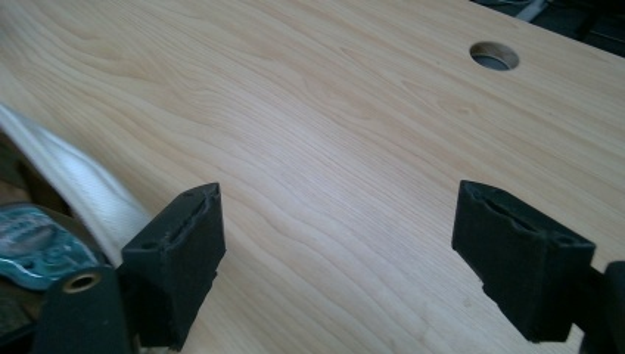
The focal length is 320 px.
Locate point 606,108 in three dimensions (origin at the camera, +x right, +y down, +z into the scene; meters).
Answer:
(0.267, -0.062, 0.288)

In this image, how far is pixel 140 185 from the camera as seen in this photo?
235 millimetres

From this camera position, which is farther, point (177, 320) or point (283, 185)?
point (283, 185)

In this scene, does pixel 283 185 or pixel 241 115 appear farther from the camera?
pixel 241 115

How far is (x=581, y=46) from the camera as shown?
339mm

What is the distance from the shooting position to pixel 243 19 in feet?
1.182

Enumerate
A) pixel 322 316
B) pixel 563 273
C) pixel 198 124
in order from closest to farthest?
1. pixel 563 273
2. pixel 322 316
3. pixel 198 124

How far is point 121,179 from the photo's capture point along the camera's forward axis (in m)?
0.238

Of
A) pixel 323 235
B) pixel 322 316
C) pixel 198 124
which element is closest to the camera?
pixel 322 316

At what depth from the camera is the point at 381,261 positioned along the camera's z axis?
0.207 m

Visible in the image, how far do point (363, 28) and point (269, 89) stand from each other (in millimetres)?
140

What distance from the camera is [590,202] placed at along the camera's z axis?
0.234 meters

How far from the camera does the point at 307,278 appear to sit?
19.9 cm

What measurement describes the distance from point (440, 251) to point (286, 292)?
10.3cm

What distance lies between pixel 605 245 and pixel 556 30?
179.9cm

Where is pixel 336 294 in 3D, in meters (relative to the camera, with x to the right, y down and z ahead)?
(0.015, 0.072, 0.195)

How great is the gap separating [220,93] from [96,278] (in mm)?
253

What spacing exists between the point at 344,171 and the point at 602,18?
1.886m

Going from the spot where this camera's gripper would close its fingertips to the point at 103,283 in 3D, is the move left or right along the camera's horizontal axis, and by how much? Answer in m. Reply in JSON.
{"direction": "left", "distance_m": 0.048}

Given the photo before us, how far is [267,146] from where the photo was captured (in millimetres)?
257

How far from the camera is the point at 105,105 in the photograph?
28.2 centimetres

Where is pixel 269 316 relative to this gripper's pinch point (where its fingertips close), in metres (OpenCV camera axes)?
(-0.034, 0.075, 0.074)

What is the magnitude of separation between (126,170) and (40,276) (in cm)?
8.8

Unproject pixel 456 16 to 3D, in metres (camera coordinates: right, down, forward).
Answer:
(0.168, -0.186, 0.370)

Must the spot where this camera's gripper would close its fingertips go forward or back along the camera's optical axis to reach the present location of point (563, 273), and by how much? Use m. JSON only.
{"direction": "back", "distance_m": 0.048}

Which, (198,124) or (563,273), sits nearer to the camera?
(563,273)

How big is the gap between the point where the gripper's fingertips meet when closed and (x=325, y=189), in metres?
0.124
